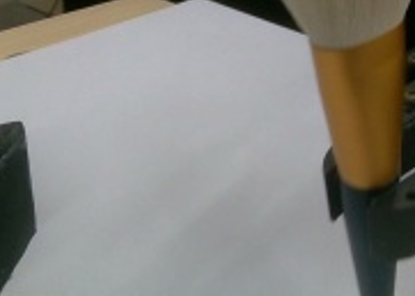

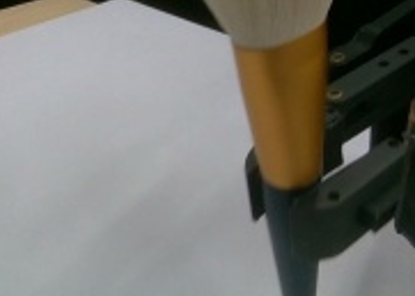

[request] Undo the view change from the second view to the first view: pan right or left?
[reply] Right
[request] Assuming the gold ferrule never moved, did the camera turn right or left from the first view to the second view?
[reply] Right
